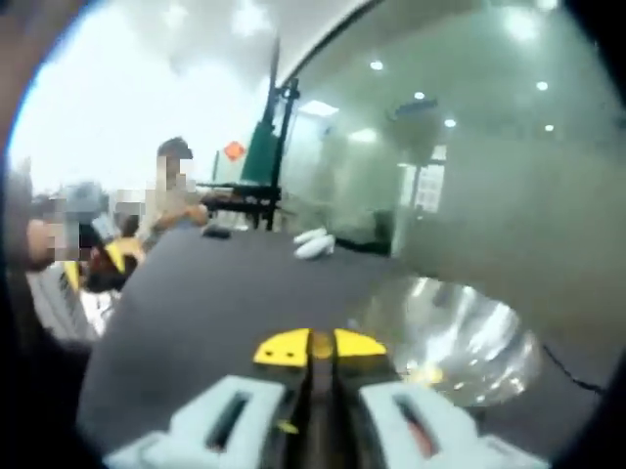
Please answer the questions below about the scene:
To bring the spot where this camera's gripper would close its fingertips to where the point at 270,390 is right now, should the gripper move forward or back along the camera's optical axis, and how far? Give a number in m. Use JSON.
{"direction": "back", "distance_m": 0.075}

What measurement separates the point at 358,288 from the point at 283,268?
17.3 cm

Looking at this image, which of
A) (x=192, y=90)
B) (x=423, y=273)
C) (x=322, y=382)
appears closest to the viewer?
(x=322, y=382)

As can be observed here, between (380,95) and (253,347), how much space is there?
967 millimetres

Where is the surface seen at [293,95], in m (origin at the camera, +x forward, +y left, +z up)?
(0.821, 0.136, 0.687)

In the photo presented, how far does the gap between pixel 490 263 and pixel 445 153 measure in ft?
1.11

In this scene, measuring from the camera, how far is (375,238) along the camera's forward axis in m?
0.79

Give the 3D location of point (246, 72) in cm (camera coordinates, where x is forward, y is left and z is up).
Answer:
(244.4, 125.3, 273.8)

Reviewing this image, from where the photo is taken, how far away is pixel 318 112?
1.22 m

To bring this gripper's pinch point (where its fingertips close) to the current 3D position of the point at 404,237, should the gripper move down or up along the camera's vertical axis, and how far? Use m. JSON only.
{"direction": "up", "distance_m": 0.051}

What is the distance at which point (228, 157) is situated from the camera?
3152 mm

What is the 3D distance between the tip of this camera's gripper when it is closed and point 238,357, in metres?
0.14

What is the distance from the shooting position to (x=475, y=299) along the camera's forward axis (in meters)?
0.20

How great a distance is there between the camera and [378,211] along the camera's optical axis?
2.542 ft

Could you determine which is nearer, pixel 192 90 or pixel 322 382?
pixel 322 382

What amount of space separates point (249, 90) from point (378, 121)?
3.05 metres

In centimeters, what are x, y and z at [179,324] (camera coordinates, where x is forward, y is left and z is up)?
(20.1, 18.4, -11.5)

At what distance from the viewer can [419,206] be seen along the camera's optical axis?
0.60 meters

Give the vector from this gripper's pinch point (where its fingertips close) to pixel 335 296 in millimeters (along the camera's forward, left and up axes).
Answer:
(239, -14, -55)

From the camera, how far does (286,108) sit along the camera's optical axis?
831mm

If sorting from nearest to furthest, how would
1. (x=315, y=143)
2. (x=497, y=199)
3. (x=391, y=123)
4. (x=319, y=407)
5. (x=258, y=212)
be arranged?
1. (x=319, y=407)
2. (x=497, y=199)
3. (x=391, y=123)
4. (x=315, y=143)
5. (x=258, y=212)

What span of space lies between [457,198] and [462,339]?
1.439 ft

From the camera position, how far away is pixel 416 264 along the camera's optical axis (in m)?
0.61

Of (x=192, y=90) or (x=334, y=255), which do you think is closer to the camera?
(x=334, y=255)

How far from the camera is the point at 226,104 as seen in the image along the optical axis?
261.5cm

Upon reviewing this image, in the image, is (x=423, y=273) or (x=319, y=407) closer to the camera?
(x=319, y=407)

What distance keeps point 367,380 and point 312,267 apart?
43.8 cm
